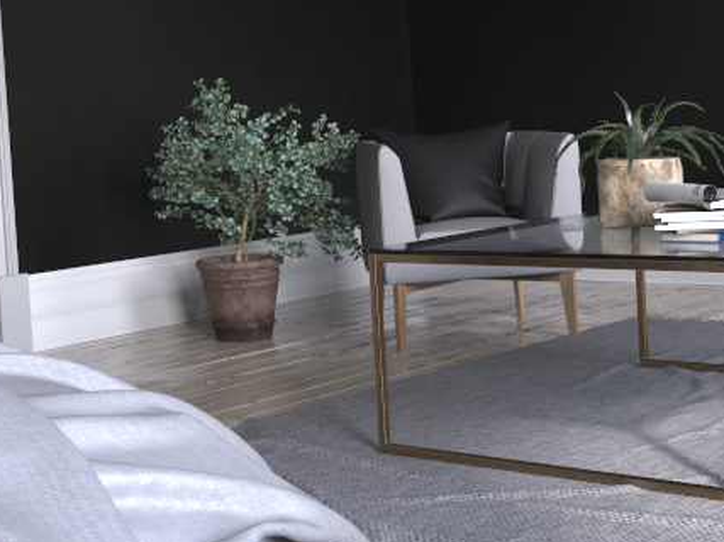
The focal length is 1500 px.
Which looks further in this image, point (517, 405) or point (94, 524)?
point (517, 405)

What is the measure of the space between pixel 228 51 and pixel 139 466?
18.9ft

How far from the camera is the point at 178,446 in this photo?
5.68 ft

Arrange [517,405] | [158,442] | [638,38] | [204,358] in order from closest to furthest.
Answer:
[158,442] < [517,405] < [204,358] < [638,38]

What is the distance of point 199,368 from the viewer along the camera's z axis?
18.7 feet

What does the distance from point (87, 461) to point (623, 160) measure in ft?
10.1

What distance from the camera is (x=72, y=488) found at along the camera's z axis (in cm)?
149

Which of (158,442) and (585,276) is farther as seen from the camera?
(585,276)

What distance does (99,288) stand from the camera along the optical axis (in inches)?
260

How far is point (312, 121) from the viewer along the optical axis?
7.70 m

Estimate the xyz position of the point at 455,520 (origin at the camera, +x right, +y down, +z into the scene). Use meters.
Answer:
(0.21, 0.56, 3.45)

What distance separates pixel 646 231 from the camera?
415 centimetres

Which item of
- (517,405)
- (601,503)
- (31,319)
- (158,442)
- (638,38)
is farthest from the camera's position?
(638,38)

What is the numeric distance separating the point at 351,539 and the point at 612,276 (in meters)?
5.98

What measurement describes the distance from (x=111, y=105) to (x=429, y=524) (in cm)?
369

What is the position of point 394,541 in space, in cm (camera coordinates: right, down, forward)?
(7, 58, 330)

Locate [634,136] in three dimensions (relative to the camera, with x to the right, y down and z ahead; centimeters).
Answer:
(76, -38, 422)

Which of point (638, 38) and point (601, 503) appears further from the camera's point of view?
point (638, 38)

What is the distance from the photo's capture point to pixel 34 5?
629cm

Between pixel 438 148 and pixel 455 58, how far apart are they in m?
2.07

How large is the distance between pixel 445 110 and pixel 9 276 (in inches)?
115

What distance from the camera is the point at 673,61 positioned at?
24.0ft

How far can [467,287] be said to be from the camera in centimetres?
774
